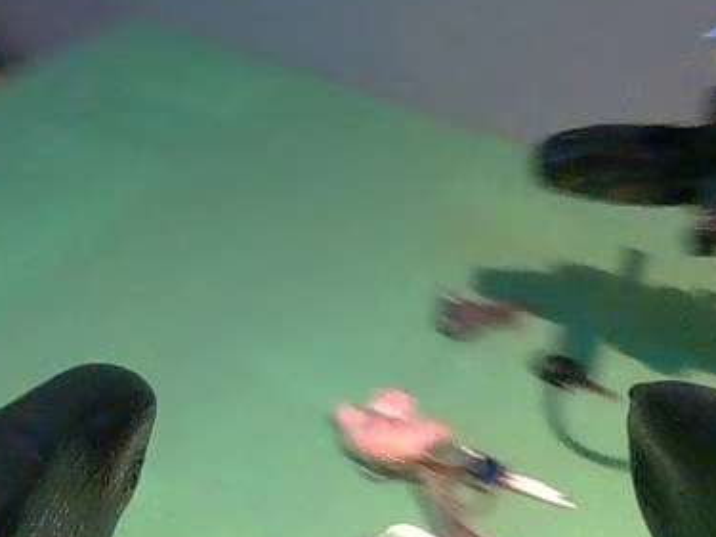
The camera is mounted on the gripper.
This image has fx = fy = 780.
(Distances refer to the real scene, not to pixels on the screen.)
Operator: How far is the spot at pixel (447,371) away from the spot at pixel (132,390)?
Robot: About 29.7 cm.
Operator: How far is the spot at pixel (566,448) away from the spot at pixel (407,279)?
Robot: About 12.7 cm.
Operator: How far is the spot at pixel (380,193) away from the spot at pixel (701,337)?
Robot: About 19.9 cm.
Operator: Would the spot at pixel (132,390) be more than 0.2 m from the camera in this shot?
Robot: No.
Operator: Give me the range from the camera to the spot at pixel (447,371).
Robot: About 38.1 cm.
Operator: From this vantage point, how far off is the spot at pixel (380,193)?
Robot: About 48.2 cm.
